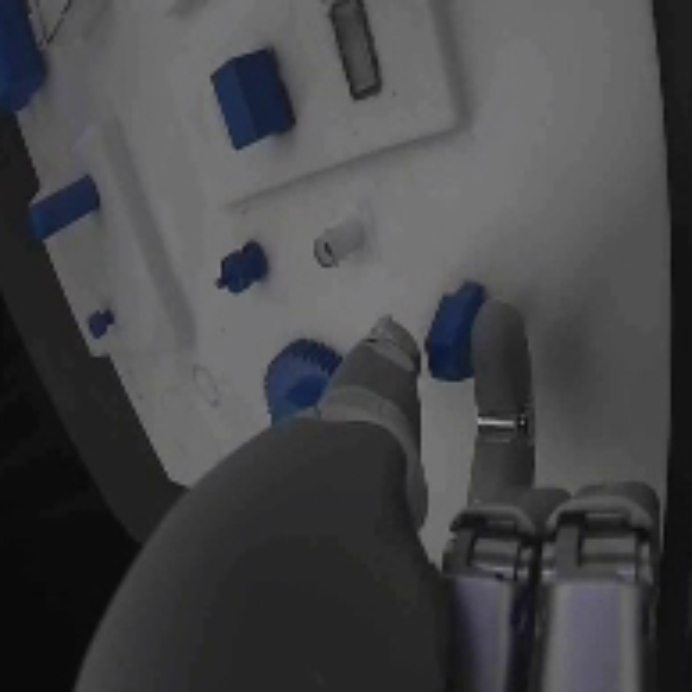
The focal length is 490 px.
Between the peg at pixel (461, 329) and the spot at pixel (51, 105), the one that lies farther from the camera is the spot at pixel (51, 105).
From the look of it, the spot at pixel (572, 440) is 14.8 centimeters from the camera.
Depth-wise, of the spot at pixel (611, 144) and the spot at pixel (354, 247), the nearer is the spot at pixel (611, 144).
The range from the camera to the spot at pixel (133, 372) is 35.8 centimeters.
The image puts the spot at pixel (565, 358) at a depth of 13.9 centimeters.
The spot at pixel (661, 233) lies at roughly 10.7 centimeters from the camera.
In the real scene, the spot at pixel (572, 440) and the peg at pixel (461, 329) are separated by 5.2 centimeters, point to point.
